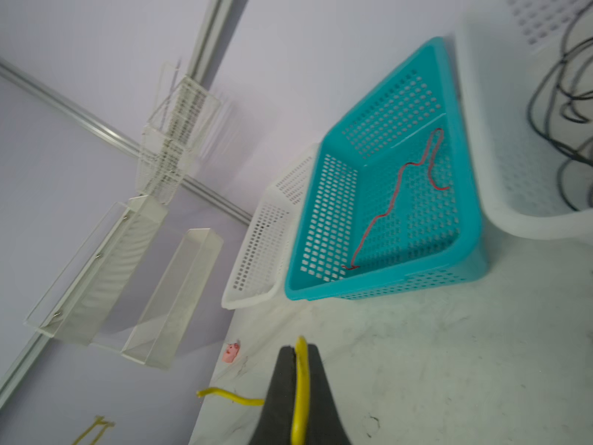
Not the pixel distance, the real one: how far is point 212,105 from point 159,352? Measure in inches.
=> About 20.5 in, straight-line.
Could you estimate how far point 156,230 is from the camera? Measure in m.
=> 0.645 m or so.
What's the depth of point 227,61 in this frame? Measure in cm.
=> 49.2 cm, roughly.
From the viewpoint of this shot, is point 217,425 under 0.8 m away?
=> Yes.
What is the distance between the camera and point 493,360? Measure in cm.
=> Estimated at 22.6 cm.
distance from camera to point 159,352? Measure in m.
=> About 0.557 m.
